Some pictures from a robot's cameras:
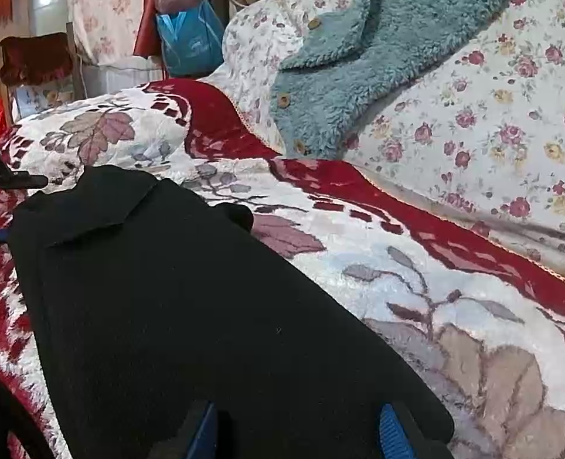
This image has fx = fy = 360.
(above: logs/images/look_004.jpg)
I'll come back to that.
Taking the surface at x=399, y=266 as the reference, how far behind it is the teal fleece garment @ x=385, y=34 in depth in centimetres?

about 25.2 cm

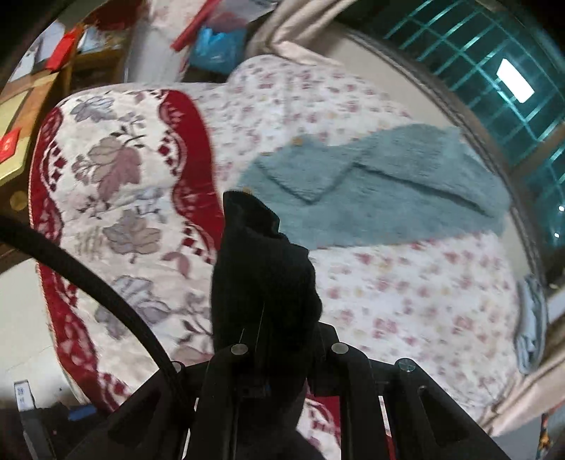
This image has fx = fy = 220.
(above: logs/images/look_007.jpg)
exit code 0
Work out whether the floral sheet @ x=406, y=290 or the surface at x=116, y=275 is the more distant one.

the floral sheet @ x=406, y=290

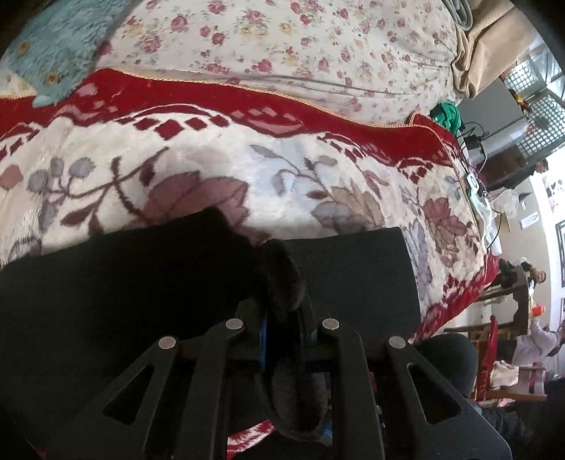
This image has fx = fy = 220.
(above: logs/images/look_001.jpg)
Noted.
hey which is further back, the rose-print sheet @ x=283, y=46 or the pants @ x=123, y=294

the rose-print sheet

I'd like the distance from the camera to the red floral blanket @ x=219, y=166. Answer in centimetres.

about 19.5 cm

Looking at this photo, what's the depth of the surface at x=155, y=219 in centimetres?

about 14.6 cm

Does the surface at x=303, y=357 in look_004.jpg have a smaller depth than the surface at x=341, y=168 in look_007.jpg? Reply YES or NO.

YES

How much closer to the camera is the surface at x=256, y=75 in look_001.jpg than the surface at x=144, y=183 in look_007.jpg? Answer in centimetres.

11.9 cm

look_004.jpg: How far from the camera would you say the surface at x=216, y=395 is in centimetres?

about 11.8 cm

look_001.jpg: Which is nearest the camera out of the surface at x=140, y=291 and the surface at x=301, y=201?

the surface at x=140, y=291

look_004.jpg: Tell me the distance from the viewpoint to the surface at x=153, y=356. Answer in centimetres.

about 13.4 cm

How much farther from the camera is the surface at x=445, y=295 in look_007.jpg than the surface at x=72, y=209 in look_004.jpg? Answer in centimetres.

14.5 cm

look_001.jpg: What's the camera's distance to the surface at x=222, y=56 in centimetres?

about 24.3 cm

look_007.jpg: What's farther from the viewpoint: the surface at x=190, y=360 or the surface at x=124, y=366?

the surface at x=190, y=360

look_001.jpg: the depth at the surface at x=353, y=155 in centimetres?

about 33.8 cm

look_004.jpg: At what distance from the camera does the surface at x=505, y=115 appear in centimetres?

about 36.5 cm

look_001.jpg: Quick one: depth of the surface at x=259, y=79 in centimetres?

about 30.1 cm

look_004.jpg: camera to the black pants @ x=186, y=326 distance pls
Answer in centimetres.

about 14.6 cm

